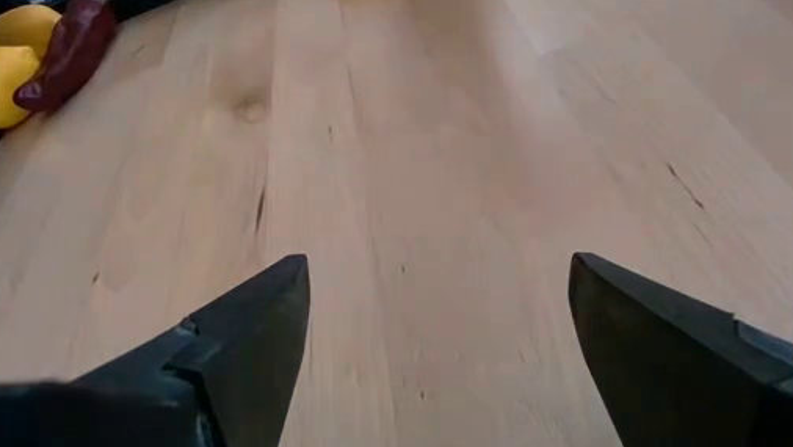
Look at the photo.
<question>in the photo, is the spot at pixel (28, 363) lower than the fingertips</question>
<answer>Yes.</answer>
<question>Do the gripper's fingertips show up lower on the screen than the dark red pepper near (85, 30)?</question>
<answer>Yes.</answer>
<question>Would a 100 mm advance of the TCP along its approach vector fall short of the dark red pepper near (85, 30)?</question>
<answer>yes</answer>
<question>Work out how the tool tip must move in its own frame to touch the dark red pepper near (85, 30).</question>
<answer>Move the gripper 245 mm left, 35 mm up and 312 mm forward.</answer>
